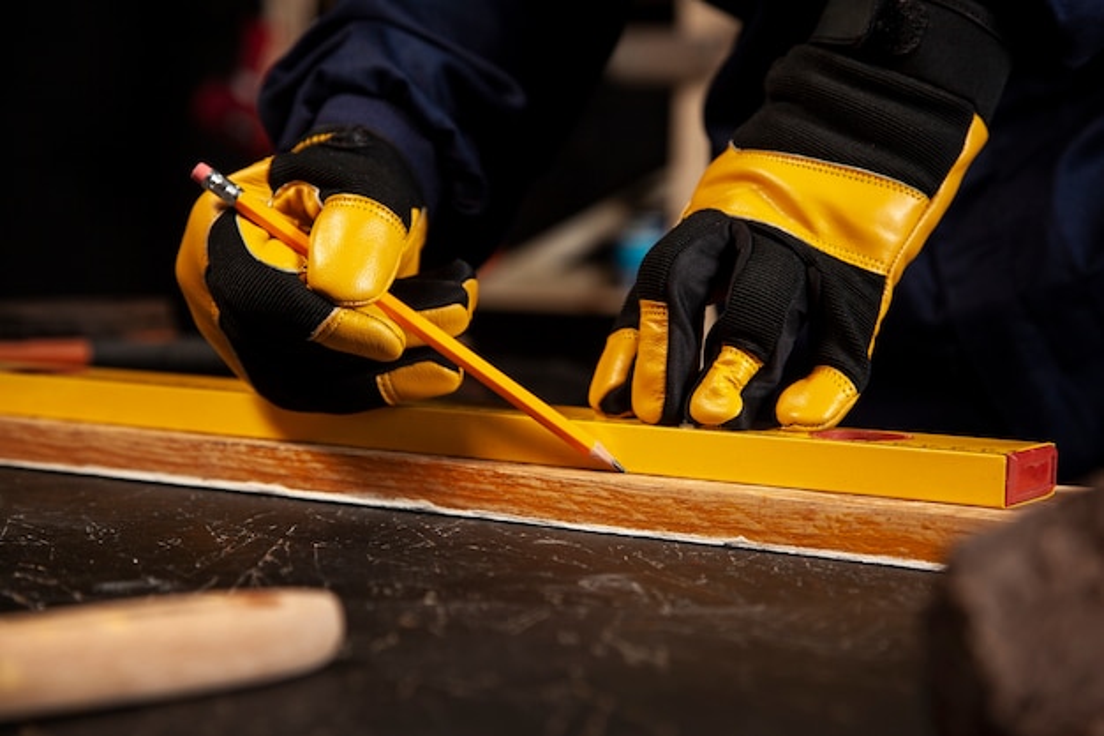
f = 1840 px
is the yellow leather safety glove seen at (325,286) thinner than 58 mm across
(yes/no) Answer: No
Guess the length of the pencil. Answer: 185 mm
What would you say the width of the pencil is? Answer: 6 mm
